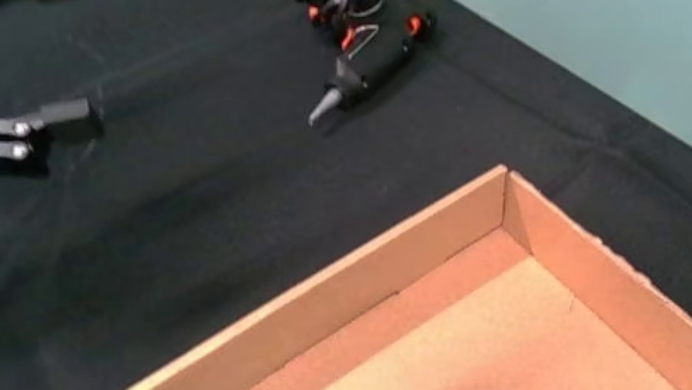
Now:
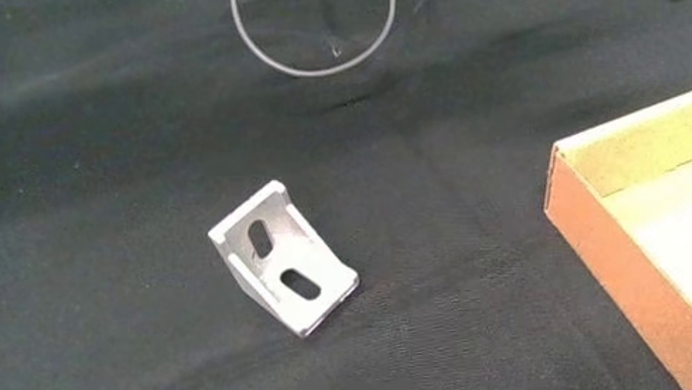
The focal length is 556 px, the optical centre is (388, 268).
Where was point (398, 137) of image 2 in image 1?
[14, 361]
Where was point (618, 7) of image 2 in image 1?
[271, 149]
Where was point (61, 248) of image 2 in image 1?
out of view
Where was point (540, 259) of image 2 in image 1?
out of view
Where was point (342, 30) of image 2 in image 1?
out of view
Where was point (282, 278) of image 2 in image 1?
out of view
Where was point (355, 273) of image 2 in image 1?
out of view
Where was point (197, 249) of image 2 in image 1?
out of view
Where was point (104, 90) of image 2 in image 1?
out of view
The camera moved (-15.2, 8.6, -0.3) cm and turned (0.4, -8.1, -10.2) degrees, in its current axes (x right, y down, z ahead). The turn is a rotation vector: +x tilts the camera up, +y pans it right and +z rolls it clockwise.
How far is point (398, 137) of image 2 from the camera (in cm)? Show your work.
In image 1: (14, 361)
Lens distortion: small
Corrected for the turn = (14, 361) rotated by (-0.4, 8.1, 10.2) degrees = (109, 302)
Disparity in x = 109 − 398 = -289 px
Pixels from centre = 109 − 388 = -279 px
Depth = (focal length × move right − pixels from centre × move ahead) ÷ disparity = (556 × (-15.2) − (-279) × (-0.3)) ÷ (-289) = (-8451.2 − 83.7) ÷ (-289) = -8534.9 ÷ (-289) = 29.5 cm
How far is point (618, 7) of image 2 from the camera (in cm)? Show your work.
In image 1: (271, 149)
Lens distortion: small
Corrected for the turn = (271, 149) rotated by (-0.4, 8.1, 10.2) degrees = (373, 143)
Disparity in x = 373 − 618 = -245 px
Pixels from centre = 373 − 388 = -15 px
Depth = (focal length × move right − pixels from centre × move ahead) ÷ disparity = (556 × (-15.2) − (-15) × (-0.3)) ÷ (-245) = (-8451.2 − 4.5) ÷ (-245) = -8455.7 ÷ (-245) = 34.5 cm
